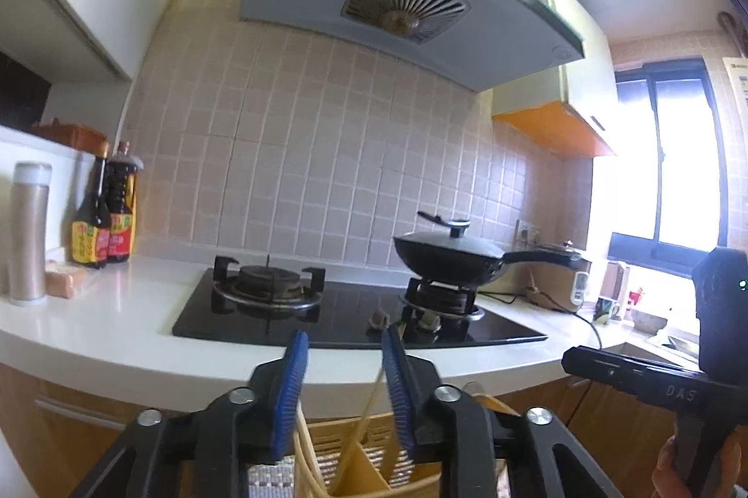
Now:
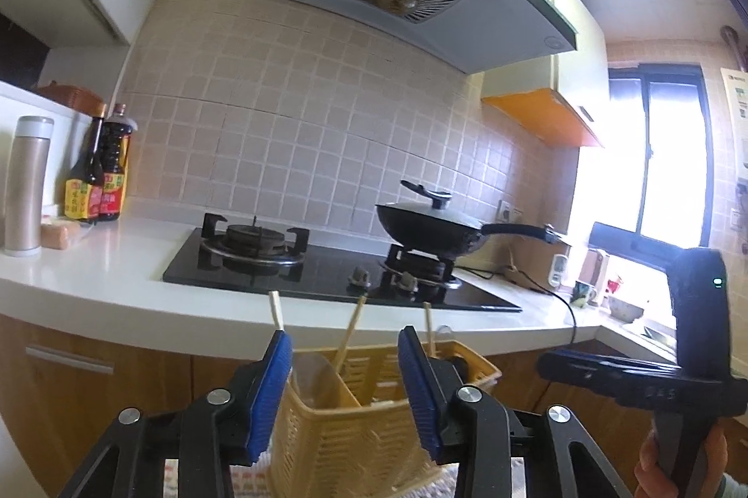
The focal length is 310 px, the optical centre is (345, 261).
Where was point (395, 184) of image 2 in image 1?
[410, 212]
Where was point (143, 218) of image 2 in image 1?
[155, 257]
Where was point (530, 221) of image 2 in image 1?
[549, 240]
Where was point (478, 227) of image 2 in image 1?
[499, 256]
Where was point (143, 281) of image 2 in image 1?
[153, 335]
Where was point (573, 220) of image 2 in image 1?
[591, 234]
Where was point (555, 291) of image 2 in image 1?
[578, 310]
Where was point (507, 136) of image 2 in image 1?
[520, 153]
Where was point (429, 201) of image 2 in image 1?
[447, 229]
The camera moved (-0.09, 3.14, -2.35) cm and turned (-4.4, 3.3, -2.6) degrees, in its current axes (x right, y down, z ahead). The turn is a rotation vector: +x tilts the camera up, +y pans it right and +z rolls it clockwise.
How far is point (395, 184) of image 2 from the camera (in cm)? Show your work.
Same point in image 1: (410, 212)
Lens distortion: small
Without the rotation = (410, 212) rotated by (4.4, -3.3, 2.6) degrees = (395, 191)
Shift in y = 191 - 184 = 7 px, too small to triangulate
Estimated depth ~ 100.6 cm
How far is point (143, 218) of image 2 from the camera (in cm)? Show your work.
Same point in image 1: (155, 257)
Lens distortion: too large to triangulate
Estimated depth ~ 72.2 cm
